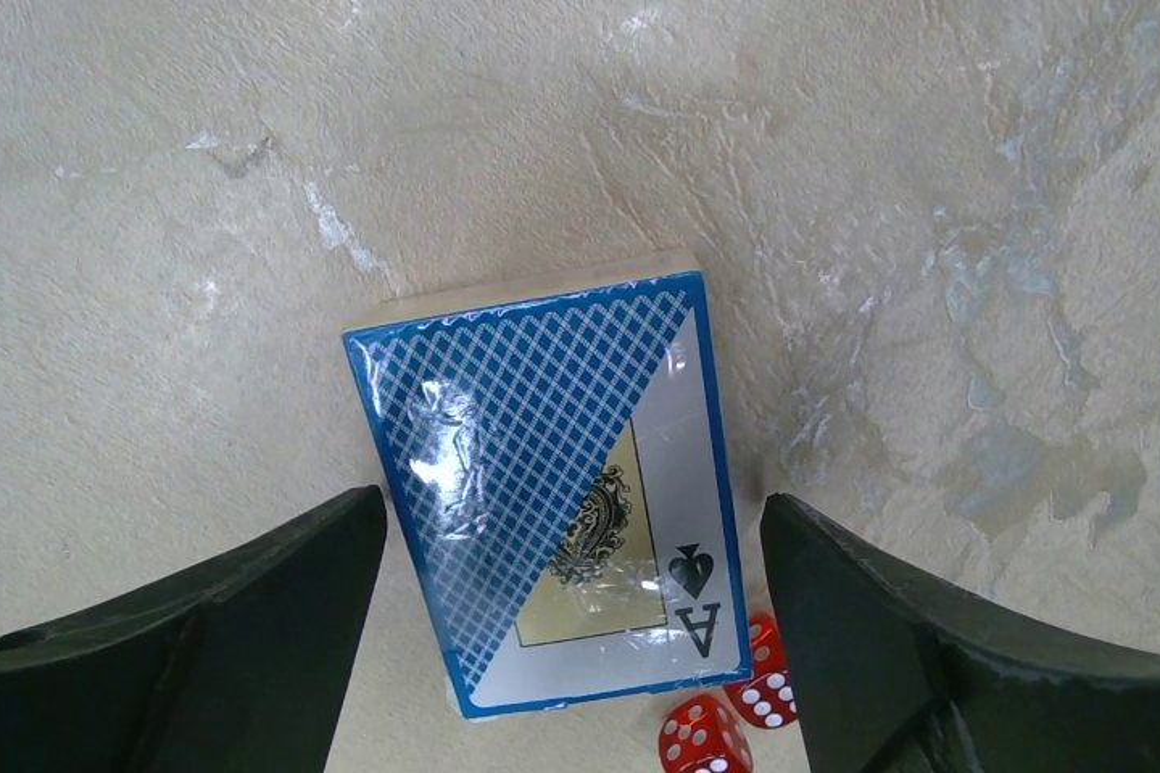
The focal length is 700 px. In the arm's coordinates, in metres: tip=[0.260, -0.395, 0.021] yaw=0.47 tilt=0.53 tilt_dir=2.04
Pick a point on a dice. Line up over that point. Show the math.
Dice: pixel (714, 736)
Going straight down, the gripper lands at: (572, 504)
Error right in the picture ~ 0.034 m
Error up in the picture ~ -0.062 m
Picture right, in the arm's axes = (cos(yaw), sin(yaw)) = (cos(0.47), sin(0.47)) = (0.892, 0.453)
Picture up, in the arm's axes = (-sin(yaw), cos(yaw)) = (-0.453, 0.892)
Move = error right * picture right + error up * picture up = 0.034 * (0.892, 0.453) + (-0.062) * (-0.453, 0.892) = (0.058, -0.040) m
Target = tip + move = (0.260, -0.395) + (0.058, -0.040) = (0.318, -0.435) m
Length of the move = sqrt(0.058**2 + (-0.040)**2) = 0.070 m
Lined up already (within 0.02 m)? 0.070 >= 0.02, so no
